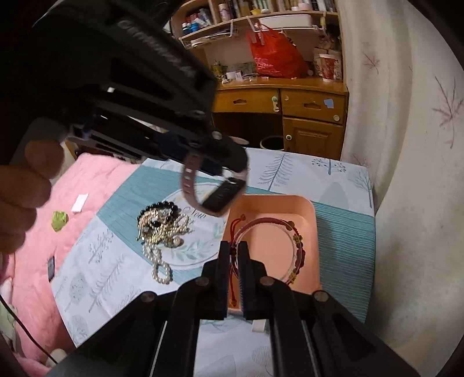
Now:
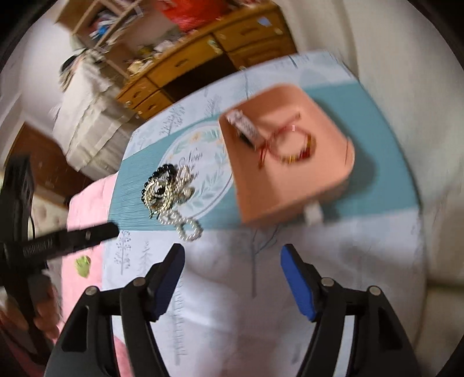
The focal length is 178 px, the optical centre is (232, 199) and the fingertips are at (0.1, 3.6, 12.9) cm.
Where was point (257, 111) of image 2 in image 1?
[271, 206]
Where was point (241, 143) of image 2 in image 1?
[240, 230]
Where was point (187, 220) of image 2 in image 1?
[164, 265]
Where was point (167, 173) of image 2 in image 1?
[169, 211]
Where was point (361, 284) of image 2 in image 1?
out of view
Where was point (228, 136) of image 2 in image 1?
[233, 217]
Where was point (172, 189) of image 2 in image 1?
[166, 230]
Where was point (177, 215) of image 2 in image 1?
[159, 254]
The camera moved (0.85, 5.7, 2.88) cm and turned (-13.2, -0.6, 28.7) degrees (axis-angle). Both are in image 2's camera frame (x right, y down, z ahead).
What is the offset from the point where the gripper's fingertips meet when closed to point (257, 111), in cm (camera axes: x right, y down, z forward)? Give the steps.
Same point in image 1: (271, 206)
Lens distortion: too large to triangulate
Depth by eye: about 25.4 cm
Right of the camera: about 4.0 cm
Down from the camera: about -13.9 cm
From the fingertips = (right, down, depth) - fingertips = (4.0, -13.9, 25.4) - (0.1, 3.6, 12.9) = (3.9, -17.5, 12.5) cm
Between the fingers? no
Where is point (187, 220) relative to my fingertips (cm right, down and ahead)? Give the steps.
Same point in image 1: (164, 265)
Lens distortion: too large to triangulate
Depth by eye: about 27.1 cm
Right of the camera: about -7.1 cm
Down from the camera: about 3.3 cm
From the fingertips = (right, down, depth) - fingertips = (-7.1, 3.3, 27.1) - (0.1, 3.6, 12.9) = (-7.2, -0.3, 14.2) cm
Between the fingers? no
